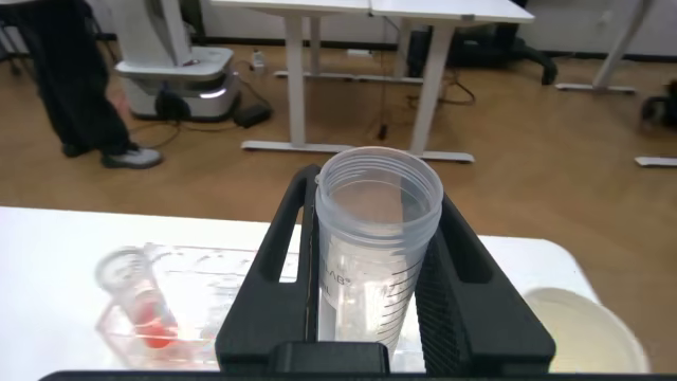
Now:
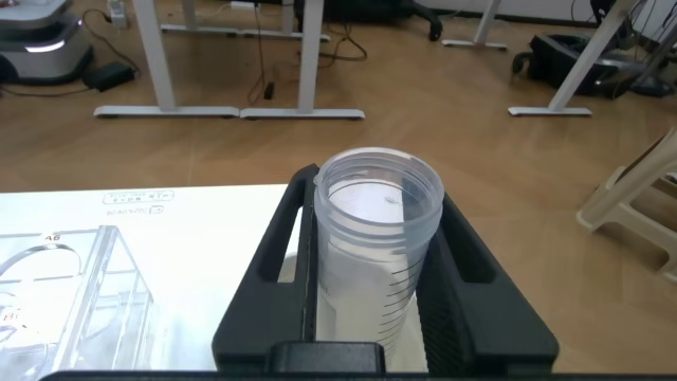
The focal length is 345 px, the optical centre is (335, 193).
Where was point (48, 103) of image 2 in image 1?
[208, 136]
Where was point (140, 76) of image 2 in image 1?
[274, 116]
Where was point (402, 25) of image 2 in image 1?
[512, 69]
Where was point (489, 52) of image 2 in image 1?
[612, 96]
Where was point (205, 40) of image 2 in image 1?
[327, 85]
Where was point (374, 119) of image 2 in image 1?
[484, 163]
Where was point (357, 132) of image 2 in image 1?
[466, 176]
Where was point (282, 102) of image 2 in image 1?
[395, 143]
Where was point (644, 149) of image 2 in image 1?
out of view
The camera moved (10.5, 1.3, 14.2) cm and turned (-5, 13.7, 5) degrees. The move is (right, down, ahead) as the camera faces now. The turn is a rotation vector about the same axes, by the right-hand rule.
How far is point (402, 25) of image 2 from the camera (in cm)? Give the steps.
Match in image 1: (512, 69)
Lens distortion: small
Without the rotation = (512, 69) rotated by (5, -13.7, -5) degrees = (410, 35)
Parallax in y = 35 - 25 = 10 px
Pixels from centre = 35 - 193 = -158 px
Depth = (focal length * move down - pixels from centre * move ahead) / parallax = (345 * 1.3 - (-158) * 14.2) / 10 = (448.5 - (-2243.6)) / 10 = 2692.1 / 10 = 269.2 cm
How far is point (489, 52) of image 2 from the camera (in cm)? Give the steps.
Match in image 1: (612, 96)
Lens distortion: small
Without the rotation = (612, 96) rotated by (5, -13.7, -5) degrees = (493, 61)
Parallax in y = 61 - 52 = 9 px, too small to triangulate
Depth by eye ≈ 257.1 cm
